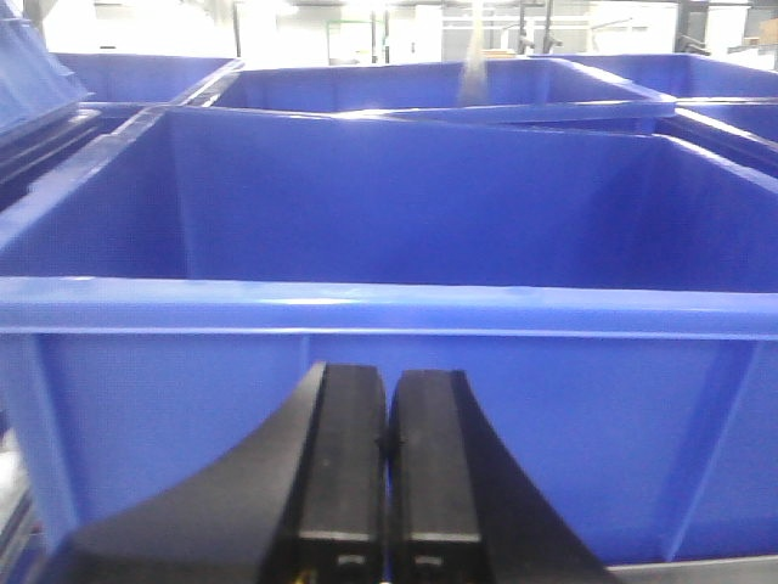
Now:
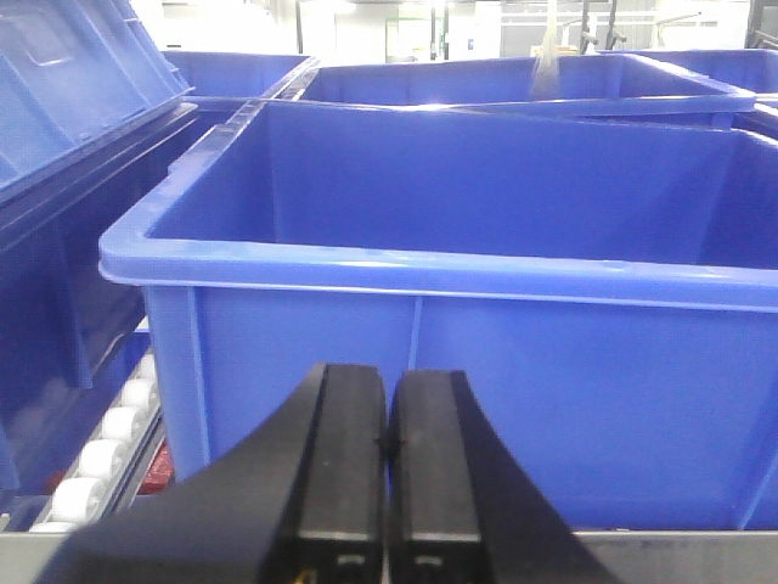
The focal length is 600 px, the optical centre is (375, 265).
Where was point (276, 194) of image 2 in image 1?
[185, 208]
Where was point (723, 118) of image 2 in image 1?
[646, 123]
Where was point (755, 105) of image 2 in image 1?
[676, 109]
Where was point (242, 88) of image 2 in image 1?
[164, 92]
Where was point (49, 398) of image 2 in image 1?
out of view
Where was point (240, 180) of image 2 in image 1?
[131, 197]
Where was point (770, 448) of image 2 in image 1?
[695, 479]
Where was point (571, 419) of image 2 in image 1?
hidden
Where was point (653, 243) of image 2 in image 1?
[580, 252]
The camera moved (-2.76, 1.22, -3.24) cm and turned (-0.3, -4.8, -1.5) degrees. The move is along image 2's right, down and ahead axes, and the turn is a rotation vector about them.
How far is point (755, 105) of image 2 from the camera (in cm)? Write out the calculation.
Same point in image 1: (676, 109)
Lens distortion: small
Without the rotation = (676, 109) rotated by (0.3, 4.8, 1.5) degrees = (747, 107)
Parallax in x = 747 - 755 = -8 px, too small to triangulate
Estimated depth ≈ 61.8 cm
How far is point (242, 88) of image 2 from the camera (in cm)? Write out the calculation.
Same point in image 1: (164, 92)
Lens distortion: small
Without the rotation = (164, 92) rotated by (0.3, 4.8, 1.5) degrees = (223, 88)
Parallax in x = 223 - 242 = -19 px
Pixels from centre = 223 - 375 = -152 px
Depth = (focal length · move right - pixels from centre · move ahead) / parallax = (600 · (-2.76) - (-152) · (-3.24)) / (-19) = (-1656 - 492.48) / (-19) = -2148.48 / (-19) = 113.1 cm
